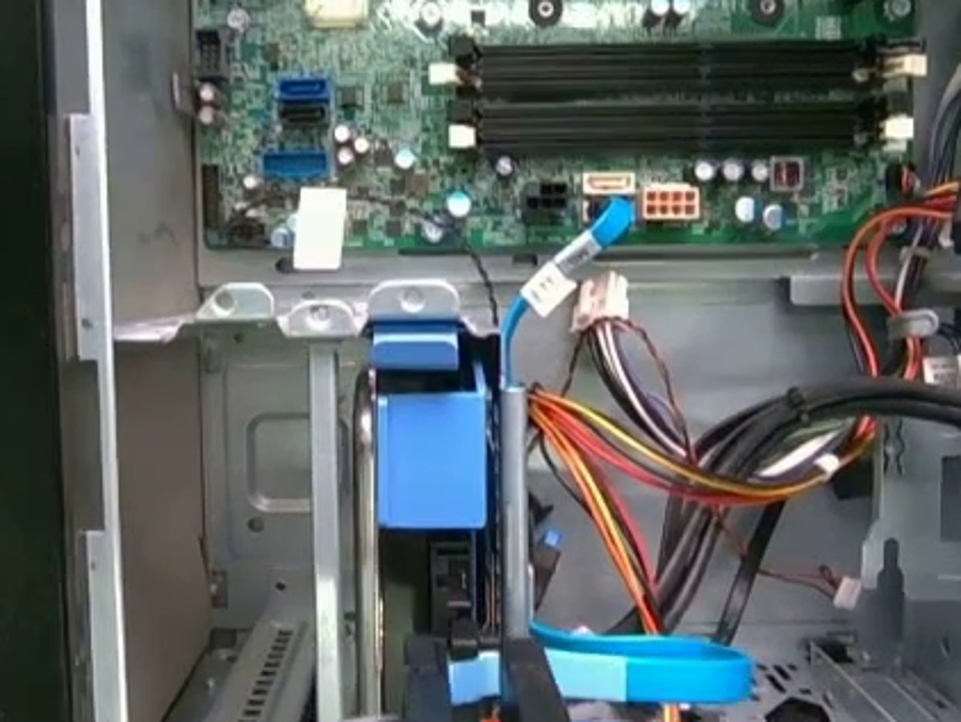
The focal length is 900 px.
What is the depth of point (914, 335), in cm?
28.6
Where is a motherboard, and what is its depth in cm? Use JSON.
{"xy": [488, 12], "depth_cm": 30.8}
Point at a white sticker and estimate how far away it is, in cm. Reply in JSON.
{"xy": [322, 203], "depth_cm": 25.7}
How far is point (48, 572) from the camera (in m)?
0.162
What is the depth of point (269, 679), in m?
0.276
